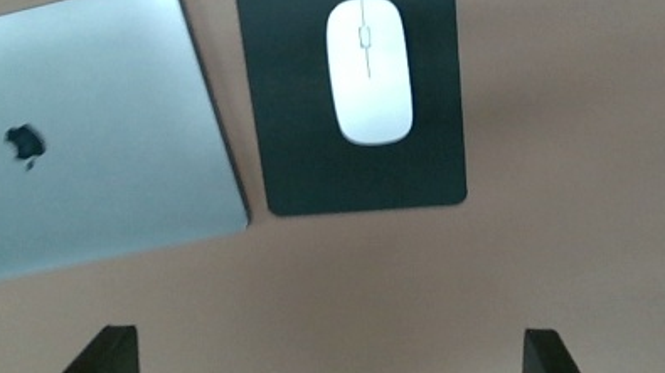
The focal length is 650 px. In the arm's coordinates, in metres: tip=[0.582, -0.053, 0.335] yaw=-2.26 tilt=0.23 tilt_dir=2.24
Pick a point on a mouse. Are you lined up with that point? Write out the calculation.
Mouse: at (366, 36)
Where the gripper would land: (380, 43)
Offset right in the image ≈ -0.009 m
Offset up in the image ≈ 0.007 m
Image right, in the arm's axes = (cos(yaw), sin(yaw)) = (cos(-2.26), sin(-2.26)) = (-0.636, -0.772)
Image up, in the arm's axes = (-sin(yaw), cos(yaw)) = (0.772, -0.636)
Move = offset right × image right + offset up × image up = -0.009 × (-0.636, -0.772) + 0.007 × (0.772, -0.636) = (0.011, 0.002) m
Target = tip + move = (0.582, -0.053) + (0.011, 0.002) = (0.593, -0.051) m
Distance to move = √(0.011² + 0.002²) = 0.011 m
Lined up (within 0.02 m)? 0.011 < 0.02, so yes
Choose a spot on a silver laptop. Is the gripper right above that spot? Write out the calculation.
Silver laptop: at (44, 136)
Where the gripper would land: (380, 43)
Offset right in the image ≈ -0.268 m
Offset up in the image ≈ -0.072 m
Image right, in the arm's axes = (cos(yaw), sin(yaw)) = (cos(-2.26), sin(-2.26)) = (-0.636, -0.772)
Image up, in the arm's axes = (-sin(yaw), cos(yaw)) = (0.772, -0.636)
Move = offset right × image right + offset up × image up = -0.268 × (-0.636, -0.772) + (-0.072) × (0.772, -0.636) = (0.115, 0.253) m
Target = tip + move = (0.582, -0.053) + (0.115, 0.253) = (0.697, 0.200) m
Distance to move = √(0.115² + 0.253²) = 0.278 m
Lined up (within 0.02 m)? 0.278 ≥ 0.02, so no
